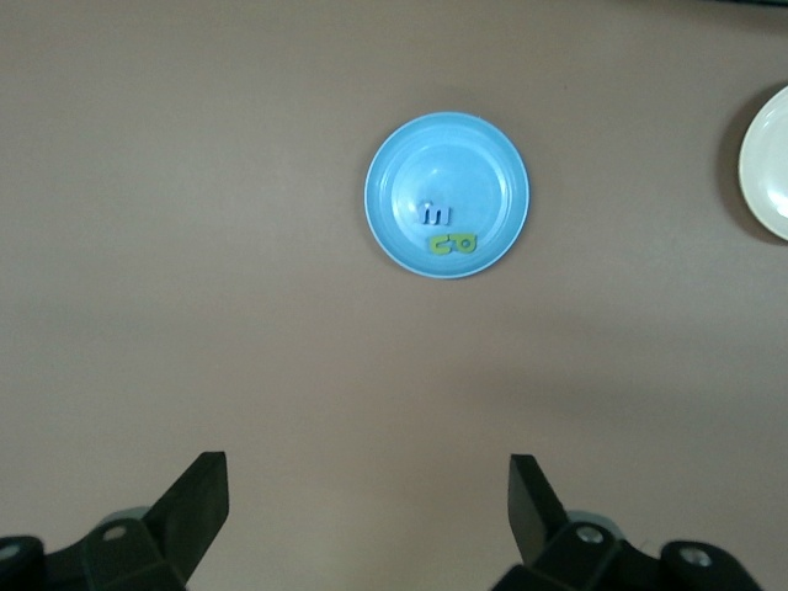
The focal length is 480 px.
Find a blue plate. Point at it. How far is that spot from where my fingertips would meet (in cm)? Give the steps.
Where the fingertips would meet: at (368, 481), depth ≈ 16.4 cm
Blue plate: at (447, 179), depth ≈ 59.7 cm
Ahead = object depth − fingertip depth = 59.7 − 16.4 = 43.3 cm
Right of the fingertips ≈ 7.2 cm
Down from the fingertips ≈ -21.4 cm
Straight-line distance = √(ahead² + right² + down²) = √(43.3² + 7.2² + (-21.4)²) = 48.8 cm
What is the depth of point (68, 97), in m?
0.62
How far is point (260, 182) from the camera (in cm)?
61.7
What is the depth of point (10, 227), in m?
0.64
